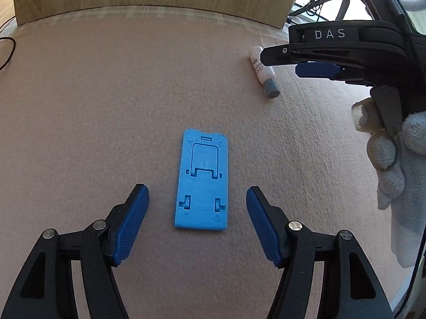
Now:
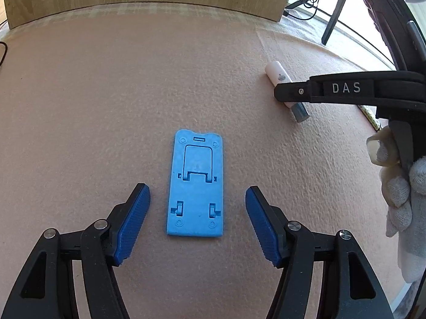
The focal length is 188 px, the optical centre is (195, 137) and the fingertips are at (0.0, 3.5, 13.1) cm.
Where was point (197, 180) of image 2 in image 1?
[204, 177]
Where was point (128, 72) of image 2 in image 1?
[138, 73]
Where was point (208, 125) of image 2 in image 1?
[214, 126]
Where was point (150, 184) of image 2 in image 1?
[158, 179]
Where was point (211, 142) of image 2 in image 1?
[217, 142]
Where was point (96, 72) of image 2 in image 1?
[105, 72]
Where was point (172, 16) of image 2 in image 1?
[179, 20]
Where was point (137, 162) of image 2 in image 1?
[147, 158]
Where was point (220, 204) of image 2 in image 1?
[225, 199]
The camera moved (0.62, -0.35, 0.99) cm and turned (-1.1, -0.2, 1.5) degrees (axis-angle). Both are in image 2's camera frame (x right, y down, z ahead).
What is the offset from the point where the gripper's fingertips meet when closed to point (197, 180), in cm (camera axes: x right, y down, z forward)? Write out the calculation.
In image 1: (204, 177)
Lens distortion: small
Corrected for the turn = (204, 177) rotated by (1.1, 0.2, -1.5) degrees = (206, 173)
Shift in x = 206 - 197 = 9 px, too small to triangulate
Depth by eye ≈ 13.3 cm
Right of the camera = (x - centre x) · depth / focal length = (197 - 195) · 13.3 / 188 = 0.1 cm
Down from the camera = (y - centre y) · depth / focal length = (180 - 137) · 13.3 / 188 = 3.0 cm
From the fingertips = (right, down, depth) - fingertips = (0.1, 3.0, 13.3) - (0.0, 3.5, 13.1) = (0.1, -0.5, 0.2) cm
Between the fingers? yes
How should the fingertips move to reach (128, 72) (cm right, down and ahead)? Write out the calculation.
In image 1: (138, 73)
Lens distortion: small
Corrected for the turn = (138, 73) rotated by (1.1, 0.2, -1.5) degrees = (137, 71)
Shift in x = 137 - 128 = 9 px, too small to triangulate
Depth by eye ≈ 17.6 cm
Right of the camera ≈ -6.9 cm
Down from the camera ≈ -6.7 cm
From the fingertips = (right, down, depth) - fingertips = (-6.9, -6.7, 17.6) - (0.0, 3.5, 13.1) = (-6.9, -10.2, 4.5) cm
Between the fingers? no
